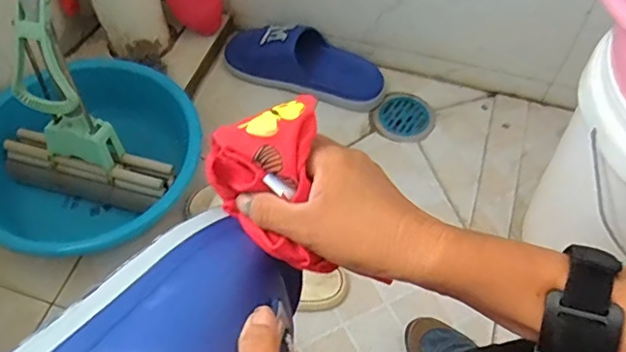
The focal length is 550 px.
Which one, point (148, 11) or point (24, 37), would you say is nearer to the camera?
point (24, 37)

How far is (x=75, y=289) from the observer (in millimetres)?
823

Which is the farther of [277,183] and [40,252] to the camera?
[40,252]

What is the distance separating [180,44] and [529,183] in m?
0.662

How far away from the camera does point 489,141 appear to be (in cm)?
97.6

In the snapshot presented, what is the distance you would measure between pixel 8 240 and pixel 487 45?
817 mm

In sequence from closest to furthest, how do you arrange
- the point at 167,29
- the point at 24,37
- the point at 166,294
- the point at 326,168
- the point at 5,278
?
the point at 166,294 → the point at 326,168 → the point at 24,37 → the point at 5,278 → the point at 167,29

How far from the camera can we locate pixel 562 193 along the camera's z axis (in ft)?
2.353

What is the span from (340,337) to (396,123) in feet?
1.381

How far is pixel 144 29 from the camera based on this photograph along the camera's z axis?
99.5 cm

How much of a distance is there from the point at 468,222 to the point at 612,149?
1.158ft

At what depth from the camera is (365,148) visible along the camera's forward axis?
0.970 m

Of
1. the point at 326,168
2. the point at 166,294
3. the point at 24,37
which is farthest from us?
the point at 24,37

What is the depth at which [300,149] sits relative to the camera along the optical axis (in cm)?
32.1

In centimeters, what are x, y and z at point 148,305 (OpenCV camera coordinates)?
(-8.2, 6.5, 27.6)

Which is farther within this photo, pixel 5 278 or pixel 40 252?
pixel 5 278

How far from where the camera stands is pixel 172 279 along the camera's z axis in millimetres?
292

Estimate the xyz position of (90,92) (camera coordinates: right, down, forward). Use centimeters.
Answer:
(-38.7, -14.5, 95.9)

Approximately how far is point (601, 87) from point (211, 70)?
686 millimetres

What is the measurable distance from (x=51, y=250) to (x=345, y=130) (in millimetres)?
509

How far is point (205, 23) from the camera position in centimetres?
106.5

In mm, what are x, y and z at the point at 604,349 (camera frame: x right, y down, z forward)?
(143, 85, 271)

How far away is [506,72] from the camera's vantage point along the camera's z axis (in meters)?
1.000
